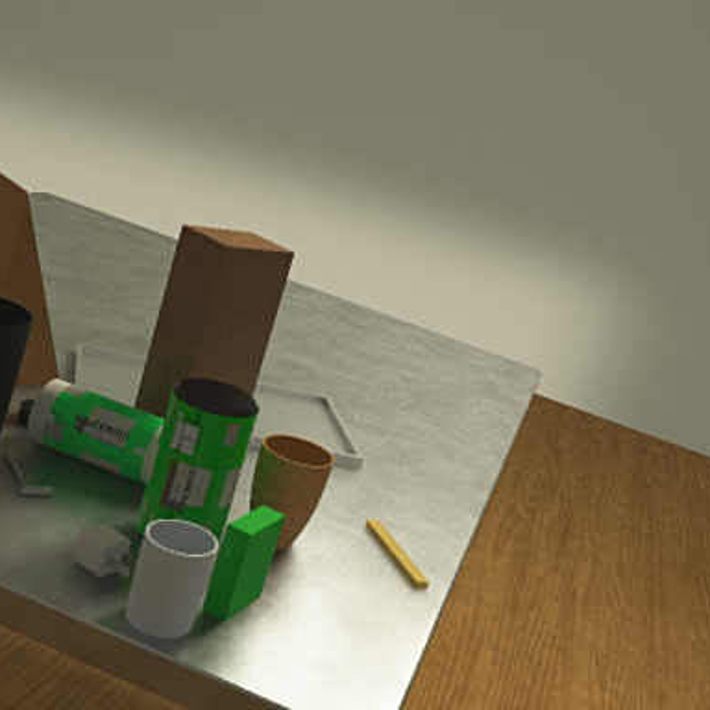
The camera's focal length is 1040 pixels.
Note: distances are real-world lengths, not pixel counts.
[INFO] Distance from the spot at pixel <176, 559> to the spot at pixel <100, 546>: 84 mm
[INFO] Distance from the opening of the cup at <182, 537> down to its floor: 54 mm
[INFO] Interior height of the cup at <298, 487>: 73 mm
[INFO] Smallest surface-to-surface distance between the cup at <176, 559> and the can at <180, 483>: 64 mm
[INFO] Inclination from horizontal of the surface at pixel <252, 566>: 89 deg
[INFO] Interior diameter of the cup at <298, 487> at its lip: 56 mm
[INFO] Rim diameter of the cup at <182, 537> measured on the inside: 44 mm
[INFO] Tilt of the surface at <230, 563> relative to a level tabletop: 89 deg
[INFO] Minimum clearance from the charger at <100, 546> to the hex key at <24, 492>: 82 mm
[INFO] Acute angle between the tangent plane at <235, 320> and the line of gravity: 0 deg
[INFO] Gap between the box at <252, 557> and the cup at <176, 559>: 11 mm
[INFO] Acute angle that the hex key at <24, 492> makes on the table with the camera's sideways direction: 58 deg
